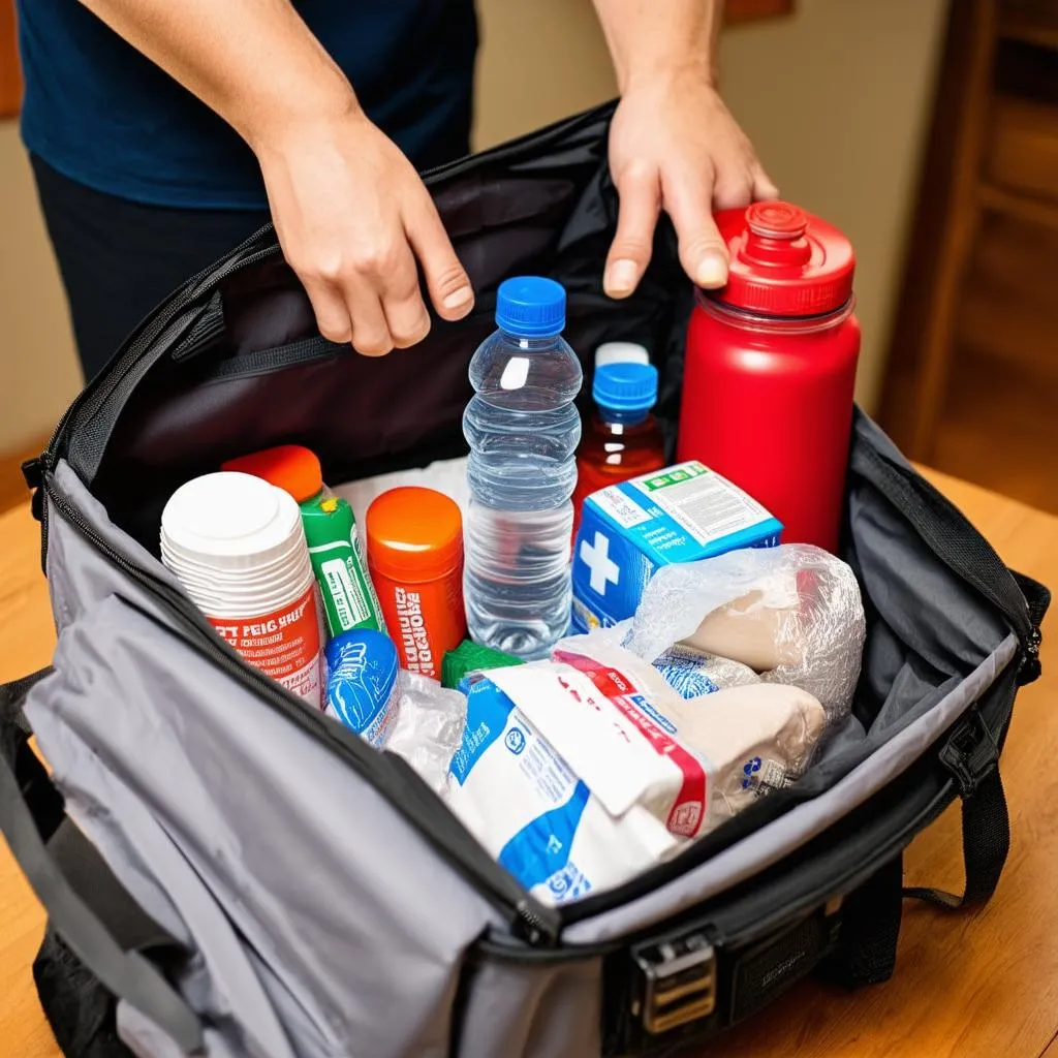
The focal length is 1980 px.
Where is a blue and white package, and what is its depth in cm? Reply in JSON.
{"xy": [542, 806], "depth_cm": 81.8}
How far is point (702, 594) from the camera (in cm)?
92.4
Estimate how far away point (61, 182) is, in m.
1.083
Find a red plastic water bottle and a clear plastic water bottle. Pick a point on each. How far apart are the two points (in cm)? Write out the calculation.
Red plastic water bottle: pixel (776, 367), depth ≈ 97.9 cm
Clear plastic water bottle: pixel (521, 473), depth ≈ 107.5 cm
Gap across the image ≈ 13.6 cm
Depth gap = 107.5 - 97.9 = 9.6 cm
Total distance = sqrt(gap across the image^2 + depth gap^2) = sqrt(13.6^2 + 9.6^2) = 16.6 cm
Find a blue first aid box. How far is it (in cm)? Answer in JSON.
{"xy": [657, 536], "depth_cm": 95.1}
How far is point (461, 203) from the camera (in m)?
1.003
